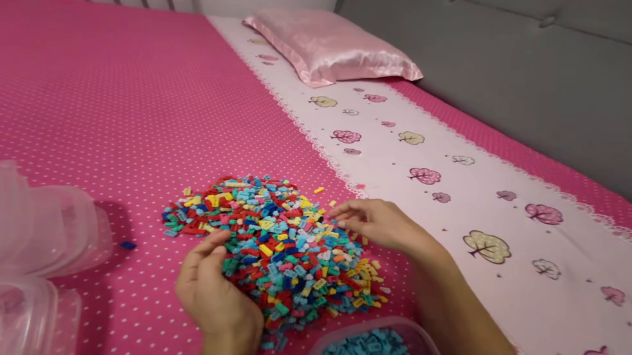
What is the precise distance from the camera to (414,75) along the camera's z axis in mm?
872

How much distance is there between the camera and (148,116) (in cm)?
44.0

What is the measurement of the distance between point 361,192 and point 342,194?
40 millimetres

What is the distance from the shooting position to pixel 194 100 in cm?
52.0

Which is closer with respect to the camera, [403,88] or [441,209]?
[441,209]

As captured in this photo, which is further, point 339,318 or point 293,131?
point 293,131

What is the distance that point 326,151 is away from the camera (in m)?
0.464

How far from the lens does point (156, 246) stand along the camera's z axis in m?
0.237

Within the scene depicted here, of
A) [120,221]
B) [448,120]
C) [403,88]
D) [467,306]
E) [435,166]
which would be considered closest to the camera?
[467,306]

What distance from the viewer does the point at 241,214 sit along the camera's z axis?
0.861ft

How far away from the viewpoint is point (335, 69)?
2.469 feet

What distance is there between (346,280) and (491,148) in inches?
25.46

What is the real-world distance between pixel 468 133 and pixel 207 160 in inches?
28.22

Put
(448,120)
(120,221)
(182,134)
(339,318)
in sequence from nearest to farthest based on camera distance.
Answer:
(339,318), (120,221), (182,134), (448,120)

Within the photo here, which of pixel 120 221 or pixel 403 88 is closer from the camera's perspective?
pixel 120 221

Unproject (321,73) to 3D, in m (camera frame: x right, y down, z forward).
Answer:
(0.019, -0.448, 0.745)

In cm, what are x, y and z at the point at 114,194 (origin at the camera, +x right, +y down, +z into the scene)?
(-28.1, 3.3, 28.6)

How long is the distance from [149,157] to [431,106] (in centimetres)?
83.1

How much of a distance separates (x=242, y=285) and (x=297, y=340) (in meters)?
0.094

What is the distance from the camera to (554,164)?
55.2cm

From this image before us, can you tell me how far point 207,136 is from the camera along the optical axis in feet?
1.399

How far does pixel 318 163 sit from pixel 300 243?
0.239 meters

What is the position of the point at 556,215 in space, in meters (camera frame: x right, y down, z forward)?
(0.502, 0.105, 0.402)
